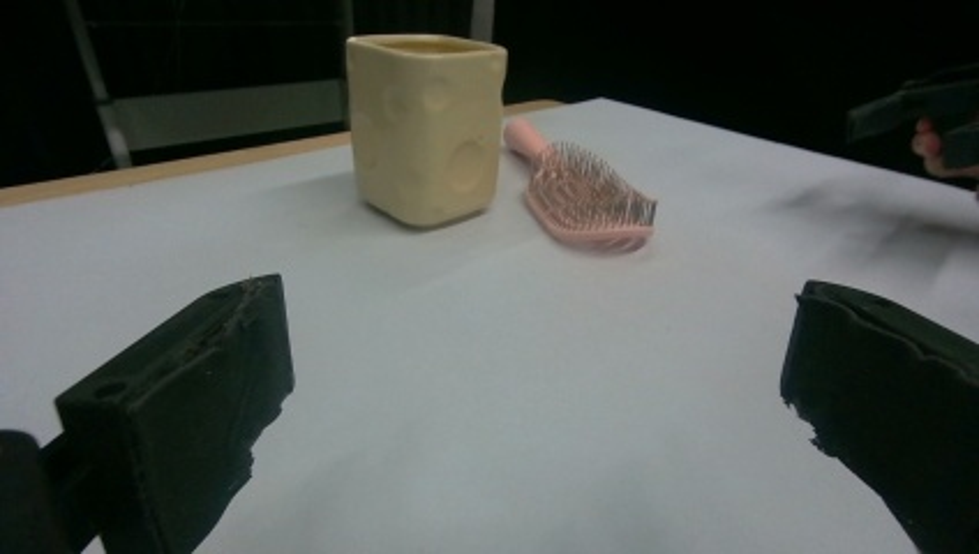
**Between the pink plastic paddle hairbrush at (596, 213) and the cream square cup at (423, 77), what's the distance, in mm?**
Best guess: 152 millimetres.

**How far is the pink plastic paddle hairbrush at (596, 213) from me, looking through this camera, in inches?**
Maybe 14.0 inches.

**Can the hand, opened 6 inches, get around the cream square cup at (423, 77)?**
yes

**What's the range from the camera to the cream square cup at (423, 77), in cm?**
Approximately 28.0 centimetres.

